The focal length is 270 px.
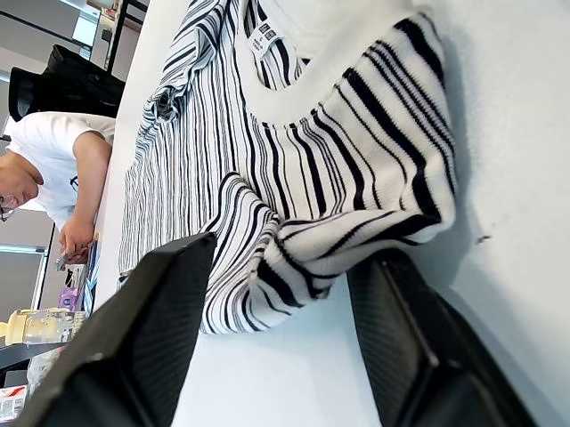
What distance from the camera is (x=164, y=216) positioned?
0.274m

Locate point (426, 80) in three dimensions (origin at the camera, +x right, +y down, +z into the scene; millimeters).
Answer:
(40, -43, 78)

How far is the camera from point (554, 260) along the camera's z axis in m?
0.064

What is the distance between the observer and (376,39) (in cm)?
9.2

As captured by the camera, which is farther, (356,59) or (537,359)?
(356,59)

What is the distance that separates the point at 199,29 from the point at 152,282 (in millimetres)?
284

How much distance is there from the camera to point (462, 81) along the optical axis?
0.081m

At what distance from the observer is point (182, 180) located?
0.247m

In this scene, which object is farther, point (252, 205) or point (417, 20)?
point (252, 205)

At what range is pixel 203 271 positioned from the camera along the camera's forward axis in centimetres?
8.5

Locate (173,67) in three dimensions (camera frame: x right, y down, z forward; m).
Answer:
(-0.127, -0.180, 0.300)

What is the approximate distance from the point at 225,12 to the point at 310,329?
276mm

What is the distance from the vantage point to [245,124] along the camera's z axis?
6.97 inches

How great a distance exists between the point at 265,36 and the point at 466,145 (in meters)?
0.150

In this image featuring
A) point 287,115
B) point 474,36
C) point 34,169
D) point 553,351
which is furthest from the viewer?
point 34,169

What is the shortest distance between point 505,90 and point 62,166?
1237 mm

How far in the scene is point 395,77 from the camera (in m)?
0.083

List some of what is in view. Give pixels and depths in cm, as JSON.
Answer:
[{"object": "bunched shoulder fabric", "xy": [356, 177], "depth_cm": 9.1}]
